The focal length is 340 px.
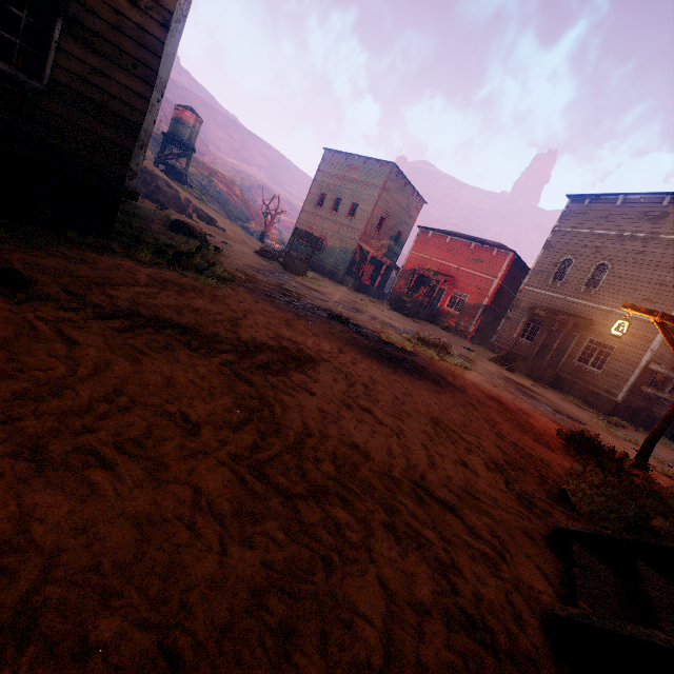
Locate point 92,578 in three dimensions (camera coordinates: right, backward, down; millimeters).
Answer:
(-849, -1168, 838)

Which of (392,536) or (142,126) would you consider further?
(142,126)

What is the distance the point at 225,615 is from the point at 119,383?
1653mm

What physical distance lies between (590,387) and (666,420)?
13.1 metres

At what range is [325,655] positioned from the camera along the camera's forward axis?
4.15ft

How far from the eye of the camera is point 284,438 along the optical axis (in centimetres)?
248

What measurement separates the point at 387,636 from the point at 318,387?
256cm

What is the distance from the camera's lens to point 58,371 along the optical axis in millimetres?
2119

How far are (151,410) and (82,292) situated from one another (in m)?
2.22

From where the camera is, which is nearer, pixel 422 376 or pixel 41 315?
pixel 41 315

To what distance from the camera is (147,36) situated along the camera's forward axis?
17.0 feet

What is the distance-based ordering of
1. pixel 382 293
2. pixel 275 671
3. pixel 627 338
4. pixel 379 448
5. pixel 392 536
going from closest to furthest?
1. pixel 275 671
2. pixel 392 536
3. pixel 379 448
4. pixel 627 338
5. pixel 382 293

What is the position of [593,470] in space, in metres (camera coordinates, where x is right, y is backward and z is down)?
(4.27, -5.61, 2.22)

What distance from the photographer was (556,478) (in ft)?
14.5

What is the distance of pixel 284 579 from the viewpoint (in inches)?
58.0

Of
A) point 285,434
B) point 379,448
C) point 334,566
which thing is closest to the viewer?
point 334,566

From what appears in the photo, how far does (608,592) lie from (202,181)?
174 feet

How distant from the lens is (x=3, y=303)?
2.62 m

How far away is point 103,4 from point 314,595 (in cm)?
752

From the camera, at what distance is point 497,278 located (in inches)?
928

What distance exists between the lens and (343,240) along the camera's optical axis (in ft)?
101

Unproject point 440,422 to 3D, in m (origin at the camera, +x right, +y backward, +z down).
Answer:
(1.40, -4.54, 1.16)

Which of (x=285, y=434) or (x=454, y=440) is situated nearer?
(x=285, y=434)
